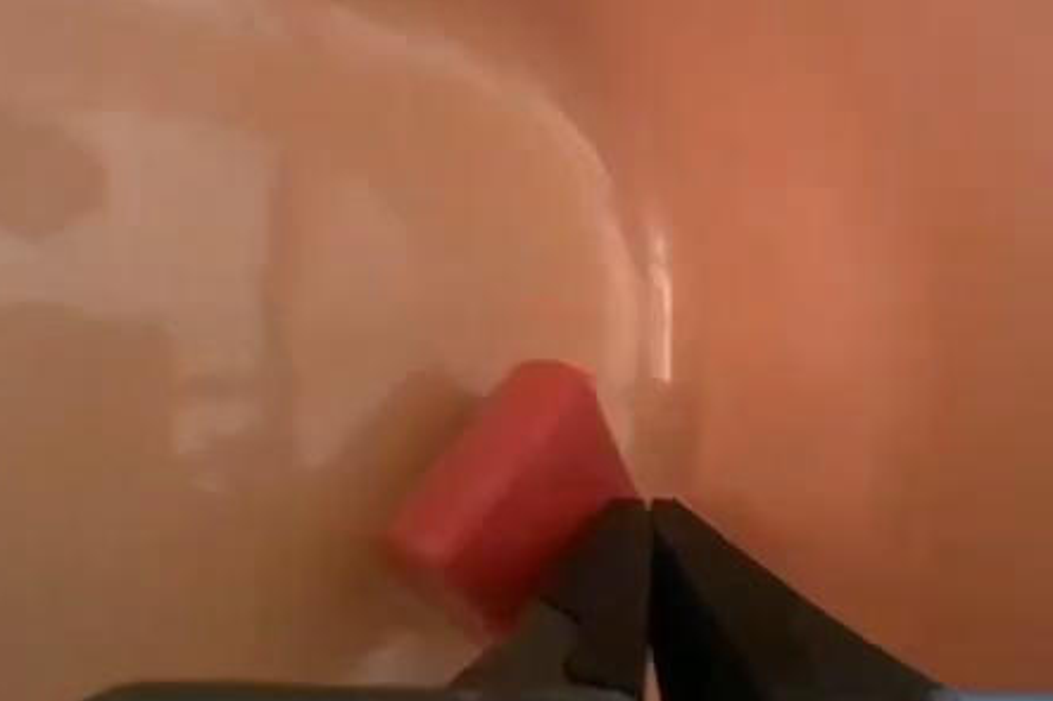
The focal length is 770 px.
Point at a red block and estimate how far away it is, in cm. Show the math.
Location: (507, 497)
Opposite edges: (427, 588), (600, 404)
Span in the image = sqrt((600 - 427)**2 + (588 - 404)**2) = 253 px
Actual span ~ 3.2 cm
Depth = focal length * actual span / span in the image = 770 * 3.2 / 253 = 9.7 cm
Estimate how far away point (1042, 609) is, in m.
0.090
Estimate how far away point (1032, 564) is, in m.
0.091
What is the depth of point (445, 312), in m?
0.116
